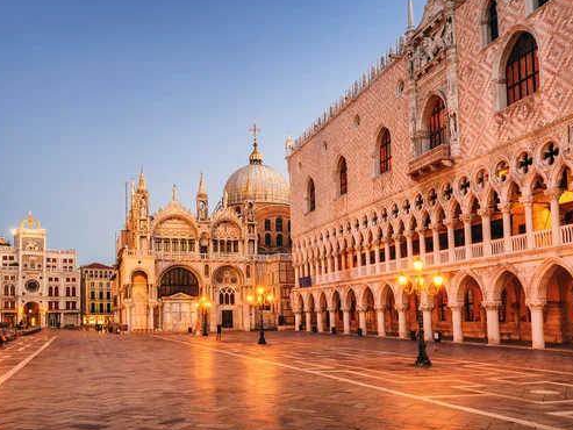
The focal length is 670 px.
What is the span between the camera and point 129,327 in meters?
61.9

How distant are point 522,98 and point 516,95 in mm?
675

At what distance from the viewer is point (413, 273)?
122ft

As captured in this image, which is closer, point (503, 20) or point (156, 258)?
point (503, 20)

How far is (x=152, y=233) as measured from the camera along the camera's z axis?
211ft

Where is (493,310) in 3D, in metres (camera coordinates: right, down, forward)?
(9.22, 4.28, 29.89)

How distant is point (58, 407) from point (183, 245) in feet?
177

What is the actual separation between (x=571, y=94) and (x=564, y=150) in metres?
2.07

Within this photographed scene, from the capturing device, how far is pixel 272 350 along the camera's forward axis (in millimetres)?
29979

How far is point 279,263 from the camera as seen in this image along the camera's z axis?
65734 millimetres

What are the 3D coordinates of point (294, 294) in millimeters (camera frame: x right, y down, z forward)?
(695, 6831, 57306)

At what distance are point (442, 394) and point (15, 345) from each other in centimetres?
3217

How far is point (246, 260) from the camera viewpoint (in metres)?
66.9

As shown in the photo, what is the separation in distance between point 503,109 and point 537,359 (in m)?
11.6

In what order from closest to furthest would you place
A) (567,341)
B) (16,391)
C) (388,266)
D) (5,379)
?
(16,391), (5,379), (567,341), (388,266)

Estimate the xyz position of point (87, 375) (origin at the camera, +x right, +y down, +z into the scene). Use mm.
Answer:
(-5447, 4412, 18240)

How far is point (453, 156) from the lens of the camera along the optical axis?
32163mm

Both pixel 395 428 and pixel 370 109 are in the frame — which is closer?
pixel 395 428

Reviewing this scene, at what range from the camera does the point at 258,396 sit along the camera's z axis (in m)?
13.4

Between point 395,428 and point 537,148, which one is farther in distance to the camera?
point 537,148

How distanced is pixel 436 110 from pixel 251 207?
138ft

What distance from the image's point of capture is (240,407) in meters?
11.9

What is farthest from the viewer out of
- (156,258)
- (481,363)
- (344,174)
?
(156,258)
